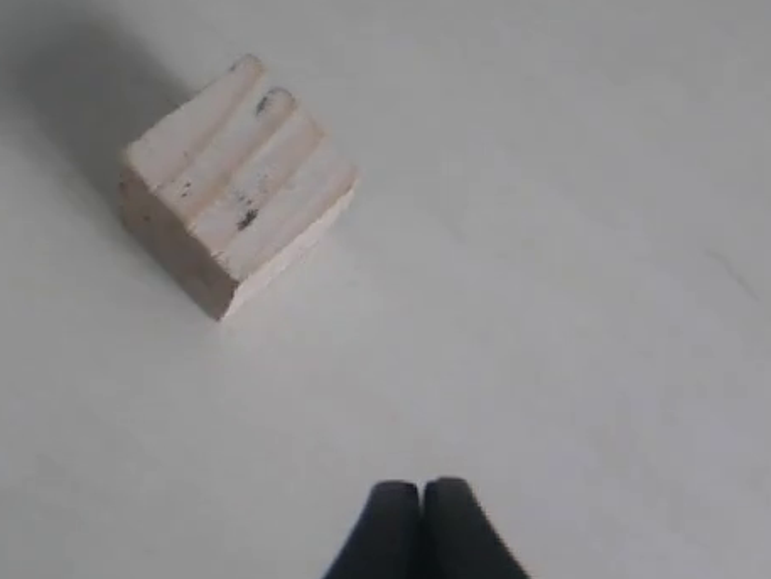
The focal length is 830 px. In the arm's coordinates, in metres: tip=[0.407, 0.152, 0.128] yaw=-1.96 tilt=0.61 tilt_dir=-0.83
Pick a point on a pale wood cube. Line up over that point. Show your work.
Pale wood cube: at (235, 183)
Going straight down, the gripper lands at: (265, 501)
Error right in the image: about -0.020 m
Error up in the image: about 0.087 m
Image right, in the arm's axes = (cos(yaw), sin(yaw)) = (cos(-1.96), sin(-1.96)) = (-0.379, -0.925)
Image up, in the arm's axes = (-sin(yaw), cos(yaw)) = (0.925, -0.379)
Move = error right * image right + error up * image up = -0.020 * (-0.379, -0.925) + 0.087 * (0.925, -0.379) = (0.088, -0.014) m
New position = tip + move = (0.407, 0.152) + (0.088, -0.014) = (0.495, 0.138) m
Distance to move = sqrt(0.088^2 + (-0.014)^2) = 0.089 m
Lined up to begin with (within 0.02 m)? 0.089 >= 0.02, so no
